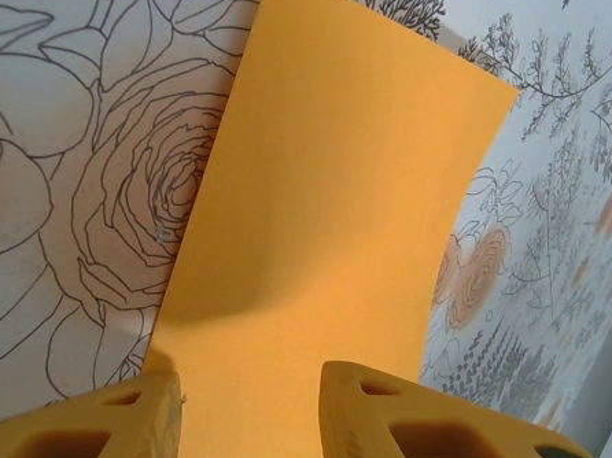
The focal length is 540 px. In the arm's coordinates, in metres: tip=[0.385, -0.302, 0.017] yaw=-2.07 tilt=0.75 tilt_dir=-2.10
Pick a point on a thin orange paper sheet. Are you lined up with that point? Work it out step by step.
Thin orange paper sheet: pixel (358, 128)
Going straight down, the gripper lands at: (222, 370)
Error right in the picture ≈ 0.031 m
Error up in the picture ≈ 0.040 m
Picture right, in the arm's axes = (cos(yaw), sin(yaw)) = (cos(-2.07), sin(-2.07)) = (-0.479, -0.878)
Picture up, in the arm's axes = (-sin(yaw), cos(yaw)) = (0.878, -0.479)
Move = error right * picture right + error up * picture up = 0.031 * (-0.479, -0.878) + 0.040 * (0.878, -0.479) = (0.020, -0.046) m
Target = tip + move = (0.385, -0.302) + (0.020, -0.046) = (0.405, -0.348) m
Length of the move = sqrt(0.020^2 + (-0.046)^2) = 0.050 m
Lined up (within 0.02 m)? 0.050 >= 0.02, so no
